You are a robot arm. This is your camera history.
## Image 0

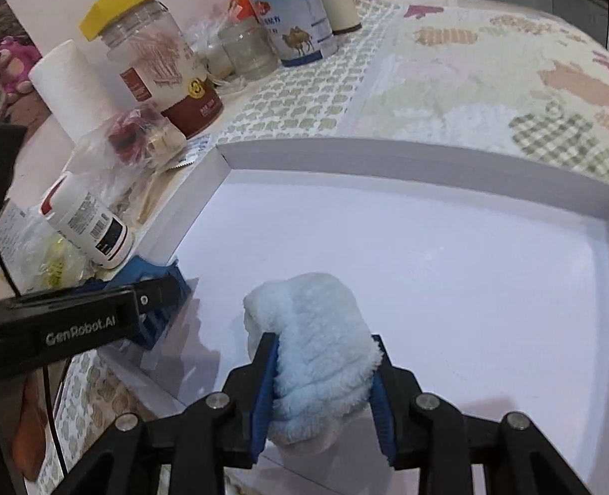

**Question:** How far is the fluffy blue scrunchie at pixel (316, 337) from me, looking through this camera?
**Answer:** 11 cm

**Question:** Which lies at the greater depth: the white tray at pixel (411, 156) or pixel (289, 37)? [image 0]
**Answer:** pixel (289, 37)

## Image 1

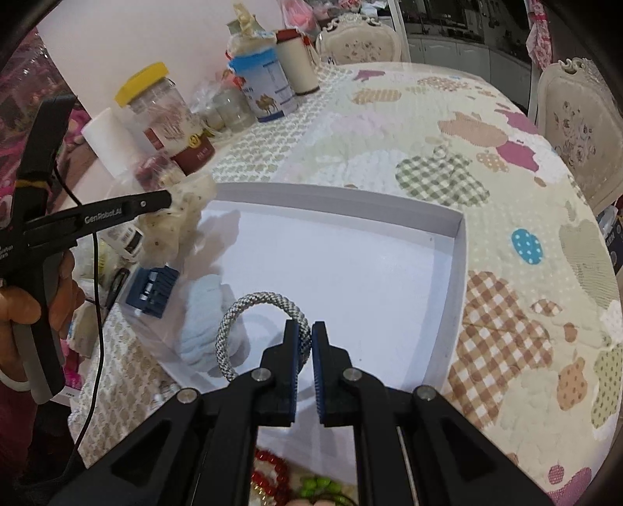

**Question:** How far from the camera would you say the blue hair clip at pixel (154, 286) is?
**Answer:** 23 cm

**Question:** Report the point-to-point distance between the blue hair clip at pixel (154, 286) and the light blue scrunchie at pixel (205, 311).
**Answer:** 11 cm

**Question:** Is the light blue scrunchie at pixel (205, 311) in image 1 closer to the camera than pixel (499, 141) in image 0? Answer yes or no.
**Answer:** yes

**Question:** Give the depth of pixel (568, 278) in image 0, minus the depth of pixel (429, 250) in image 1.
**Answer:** -6 cm

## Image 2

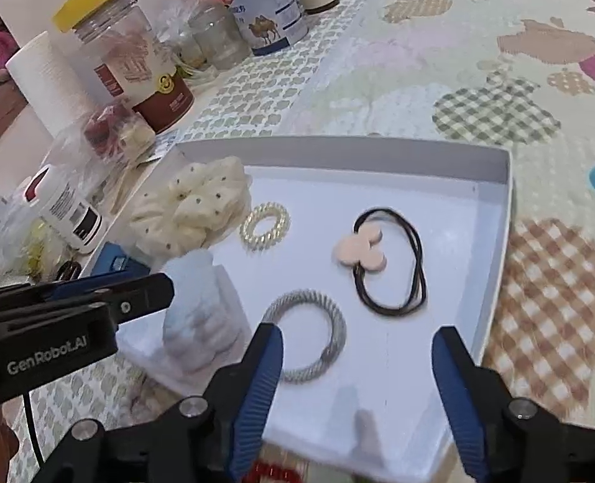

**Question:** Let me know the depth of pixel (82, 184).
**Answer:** 44 cm

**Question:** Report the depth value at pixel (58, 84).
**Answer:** 43 cm

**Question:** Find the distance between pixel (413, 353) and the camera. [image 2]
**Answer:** 20 cm

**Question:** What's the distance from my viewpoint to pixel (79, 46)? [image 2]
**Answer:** 44 cm

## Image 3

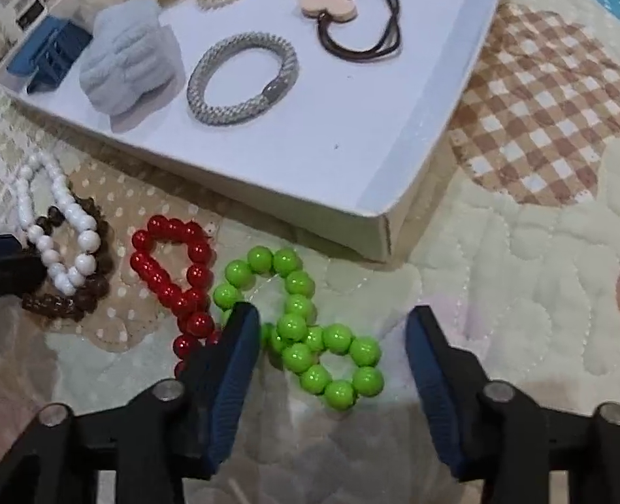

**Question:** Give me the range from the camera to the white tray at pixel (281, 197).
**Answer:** 12 cm

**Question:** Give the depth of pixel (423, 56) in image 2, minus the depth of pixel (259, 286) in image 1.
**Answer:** 16 cm

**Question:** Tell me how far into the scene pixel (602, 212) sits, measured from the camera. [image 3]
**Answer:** 12 cm

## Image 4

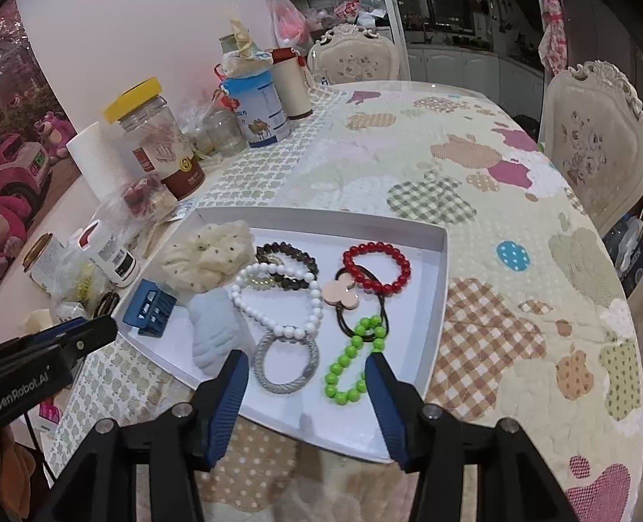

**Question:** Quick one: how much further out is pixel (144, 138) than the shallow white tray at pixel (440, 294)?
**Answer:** 18 cm

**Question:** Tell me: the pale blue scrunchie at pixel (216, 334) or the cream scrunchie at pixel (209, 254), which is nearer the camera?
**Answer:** the pale blue scrunchie

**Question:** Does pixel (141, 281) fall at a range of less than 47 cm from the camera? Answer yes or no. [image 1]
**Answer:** yes

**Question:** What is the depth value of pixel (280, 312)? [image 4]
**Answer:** 25 cm

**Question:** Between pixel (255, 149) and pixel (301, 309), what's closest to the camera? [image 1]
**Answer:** pixel (301, 309)

